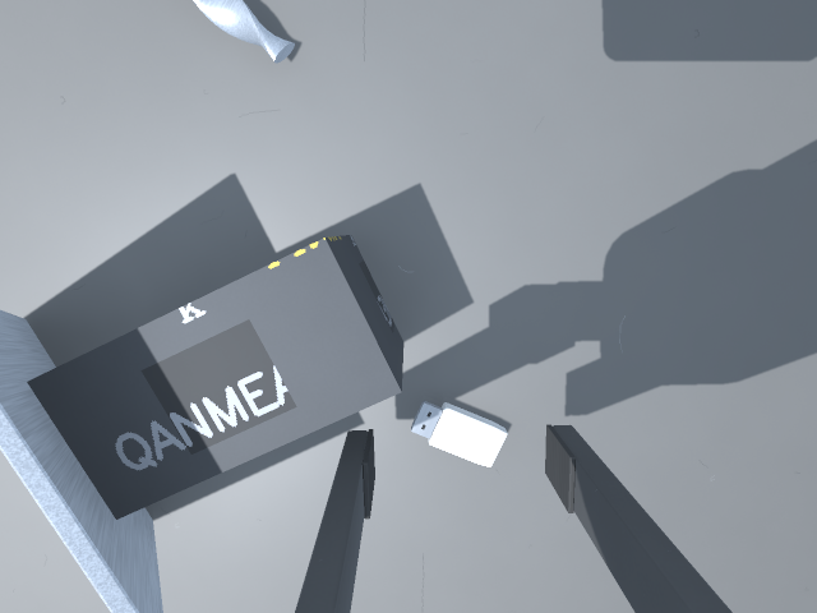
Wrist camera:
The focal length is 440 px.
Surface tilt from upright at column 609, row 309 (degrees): 90
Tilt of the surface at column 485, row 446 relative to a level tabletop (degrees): 1
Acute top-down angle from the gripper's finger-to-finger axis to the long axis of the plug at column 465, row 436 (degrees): 25
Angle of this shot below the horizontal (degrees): 80
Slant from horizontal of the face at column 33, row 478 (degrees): 35
